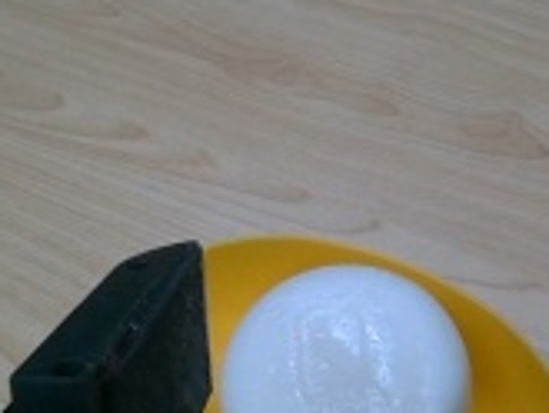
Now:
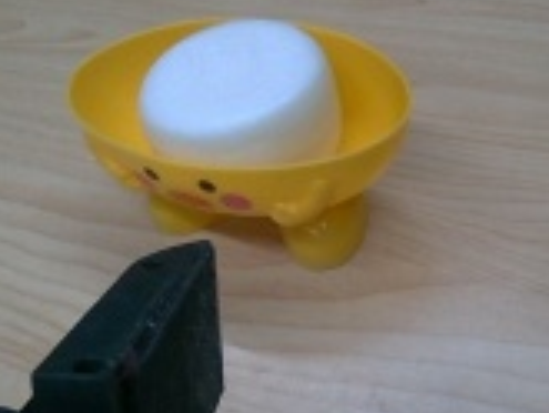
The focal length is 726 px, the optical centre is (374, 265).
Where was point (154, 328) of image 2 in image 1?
on the gripper
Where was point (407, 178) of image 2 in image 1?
out of view
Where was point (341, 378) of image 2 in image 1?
out of view
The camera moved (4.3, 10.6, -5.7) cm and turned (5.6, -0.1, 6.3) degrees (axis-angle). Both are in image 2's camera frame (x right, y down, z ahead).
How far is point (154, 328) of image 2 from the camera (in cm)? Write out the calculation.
Same point in image 1: it moves with the camera, so can't triangulate
Depth by eye ≈ 7.9 cm
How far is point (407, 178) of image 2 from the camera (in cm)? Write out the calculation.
Same point in image 1: out of view, so can't triangulate
Depth by eye ≈ 28.2 cm
